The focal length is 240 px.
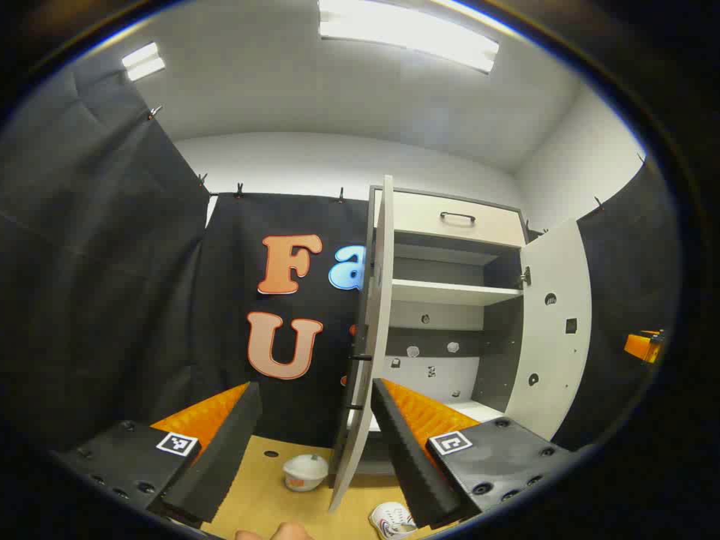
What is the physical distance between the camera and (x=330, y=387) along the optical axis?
89.5 centimetres

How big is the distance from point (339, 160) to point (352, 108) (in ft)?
2.021

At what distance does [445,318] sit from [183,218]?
116.0 centimetres

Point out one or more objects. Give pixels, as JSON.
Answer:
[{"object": "cabinet", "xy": [448, 292]}]

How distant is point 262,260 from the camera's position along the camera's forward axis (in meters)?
1.021

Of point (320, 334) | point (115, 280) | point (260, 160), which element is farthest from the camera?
point (260, 160)

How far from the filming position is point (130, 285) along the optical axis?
0.489 metres

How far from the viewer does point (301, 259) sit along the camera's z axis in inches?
41.00

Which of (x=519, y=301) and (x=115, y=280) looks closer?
(x=115, y=280)

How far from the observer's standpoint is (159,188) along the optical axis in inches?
23.95

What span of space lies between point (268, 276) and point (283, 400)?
0.635 m

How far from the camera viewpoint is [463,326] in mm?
835

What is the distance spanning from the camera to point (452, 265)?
2.903 feet

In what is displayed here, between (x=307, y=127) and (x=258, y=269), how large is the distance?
1882mm

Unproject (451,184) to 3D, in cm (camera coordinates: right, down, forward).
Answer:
(90.0, -90.9, 204.5)

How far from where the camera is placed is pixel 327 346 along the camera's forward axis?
3.083ft

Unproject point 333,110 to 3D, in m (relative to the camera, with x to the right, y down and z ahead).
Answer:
(-0.162, -1.683, 1.765)

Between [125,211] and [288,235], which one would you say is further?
[288,235]
